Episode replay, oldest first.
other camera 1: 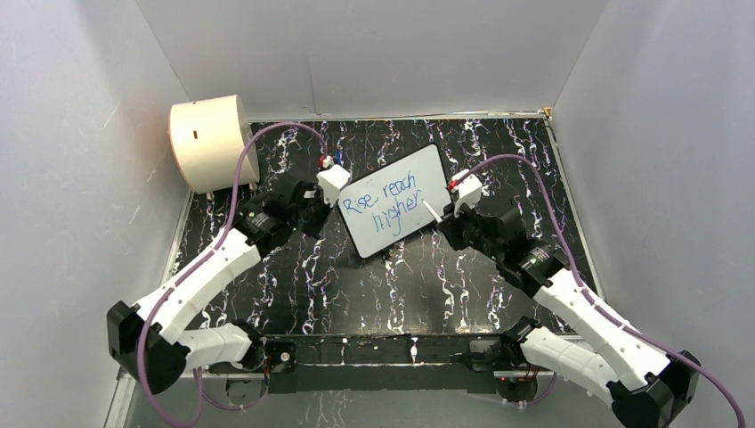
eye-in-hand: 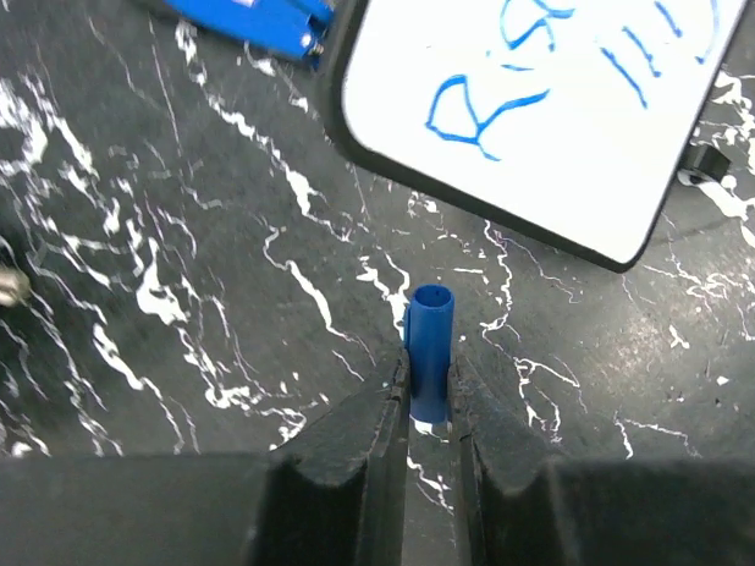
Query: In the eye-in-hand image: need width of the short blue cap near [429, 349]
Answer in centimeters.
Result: The short blue cap near [429, 349]: about 1.1 centimeters.
